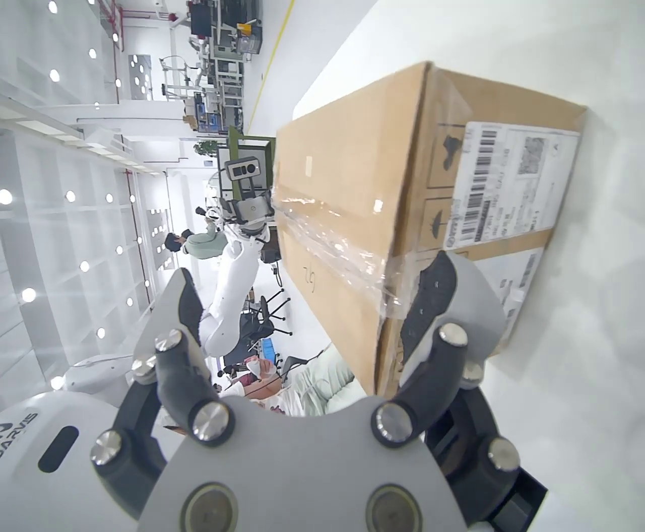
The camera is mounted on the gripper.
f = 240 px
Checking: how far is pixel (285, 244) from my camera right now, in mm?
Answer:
406 millimetres
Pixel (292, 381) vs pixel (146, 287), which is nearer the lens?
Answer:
pixel (292, 381)
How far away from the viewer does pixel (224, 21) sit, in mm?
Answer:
3461 millimetres
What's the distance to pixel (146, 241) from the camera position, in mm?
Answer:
6443 millimetres
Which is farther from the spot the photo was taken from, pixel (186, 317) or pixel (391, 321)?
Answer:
pixel (391, 321)
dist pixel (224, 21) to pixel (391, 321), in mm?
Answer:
5142 millimetres
